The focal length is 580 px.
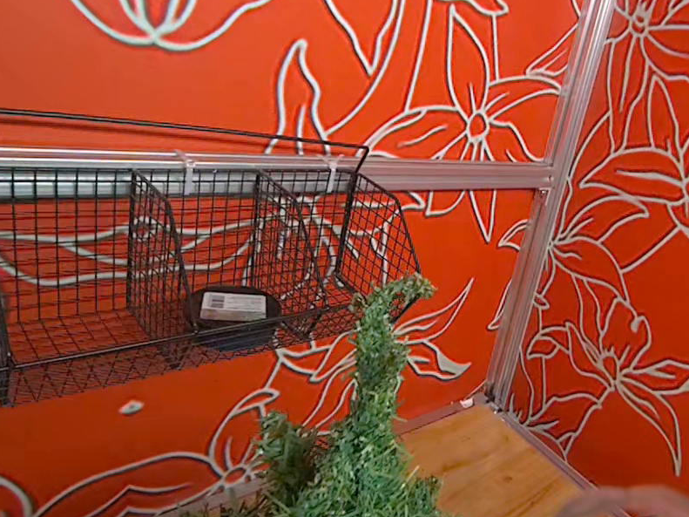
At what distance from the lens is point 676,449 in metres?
0.772

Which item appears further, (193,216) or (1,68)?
(193,216)

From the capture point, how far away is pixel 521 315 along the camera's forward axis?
1.004 m

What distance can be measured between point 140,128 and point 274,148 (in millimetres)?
124

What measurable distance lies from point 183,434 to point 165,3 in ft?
1.447

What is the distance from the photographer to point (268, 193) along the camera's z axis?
671 mm

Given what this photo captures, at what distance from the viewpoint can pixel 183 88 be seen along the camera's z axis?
0.608m

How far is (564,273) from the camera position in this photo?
92.6 cm

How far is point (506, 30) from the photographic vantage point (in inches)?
30.00

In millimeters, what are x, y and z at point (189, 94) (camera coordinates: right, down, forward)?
(-129, -142, 611)

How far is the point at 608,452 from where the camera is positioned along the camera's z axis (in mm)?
880

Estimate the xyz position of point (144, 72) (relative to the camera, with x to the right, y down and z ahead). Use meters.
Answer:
(-0.159, -0.151, 0.587)

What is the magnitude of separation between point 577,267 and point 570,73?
0.291 metres

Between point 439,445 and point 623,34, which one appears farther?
point 439,445

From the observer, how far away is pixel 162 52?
0.585 m

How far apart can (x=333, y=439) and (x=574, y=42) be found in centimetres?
72.0

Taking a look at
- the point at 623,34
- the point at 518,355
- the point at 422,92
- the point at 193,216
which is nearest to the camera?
the point at 193,216

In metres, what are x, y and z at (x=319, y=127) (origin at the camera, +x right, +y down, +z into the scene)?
(-0.019, -0.136, 0.690)

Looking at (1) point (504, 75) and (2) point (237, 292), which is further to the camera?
(1) point (504, 75)

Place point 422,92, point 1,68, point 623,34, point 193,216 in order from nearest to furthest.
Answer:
point 1,68
point 193,216
point 422,92
point 623,34

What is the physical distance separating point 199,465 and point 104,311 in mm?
241

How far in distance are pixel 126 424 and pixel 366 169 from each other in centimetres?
35.8

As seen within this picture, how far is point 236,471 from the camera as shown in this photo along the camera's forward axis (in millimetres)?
834
